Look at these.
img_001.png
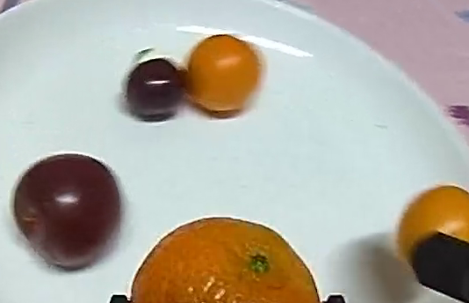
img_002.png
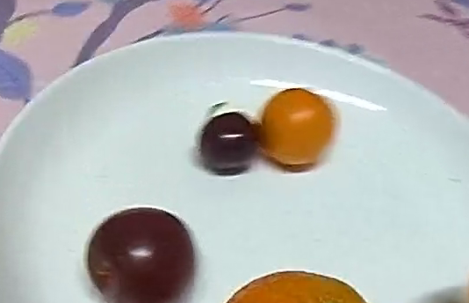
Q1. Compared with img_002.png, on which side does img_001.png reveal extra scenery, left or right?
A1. right

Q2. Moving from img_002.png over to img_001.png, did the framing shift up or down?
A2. down

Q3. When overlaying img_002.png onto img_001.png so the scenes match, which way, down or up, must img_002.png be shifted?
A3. up

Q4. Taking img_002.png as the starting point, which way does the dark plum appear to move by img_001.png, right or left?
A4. left

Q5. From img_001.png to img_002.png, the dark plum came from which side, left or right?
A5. left

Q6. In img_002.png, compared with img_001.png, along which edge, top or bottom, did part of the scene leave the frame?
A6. bottom

